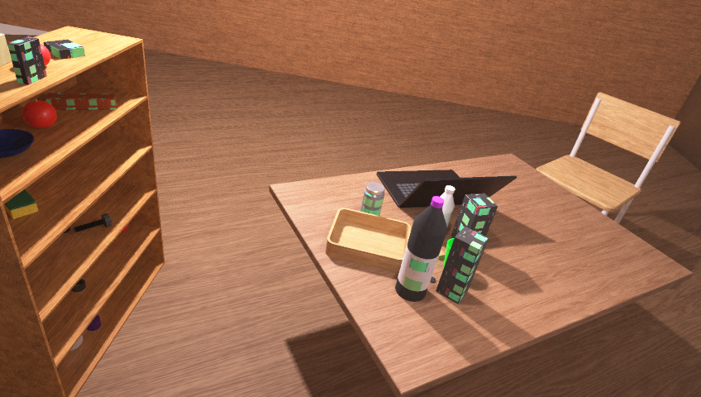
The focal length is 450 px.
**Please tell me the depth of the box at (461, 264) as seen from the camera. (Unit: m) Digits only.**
1.19

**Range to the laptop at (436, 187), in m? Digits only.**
1.49

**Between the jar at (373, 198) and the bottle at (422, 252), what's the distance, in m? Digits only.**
0.36

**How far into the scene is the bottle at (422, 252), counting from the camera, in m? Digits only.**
1.14

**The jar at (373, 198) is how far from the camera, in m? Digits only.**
1.46

